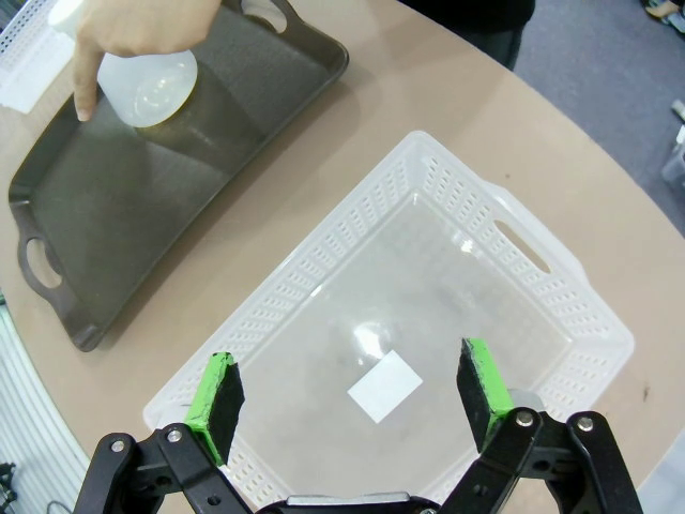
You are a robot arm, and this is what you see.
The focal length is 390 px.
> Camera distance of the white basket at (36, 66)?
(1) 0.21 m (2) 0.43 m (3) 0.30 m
(2) 0.43 m
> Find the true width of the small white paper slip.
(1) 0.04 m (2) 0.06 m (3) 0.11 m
(1) 0.04 m
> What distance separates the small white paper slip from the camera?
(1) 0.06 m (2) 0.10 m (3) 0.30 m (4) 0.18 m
(3) 0.30 m
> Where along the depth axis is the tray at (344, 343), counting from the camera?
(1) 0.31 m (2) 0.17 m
(1) 0.31 m
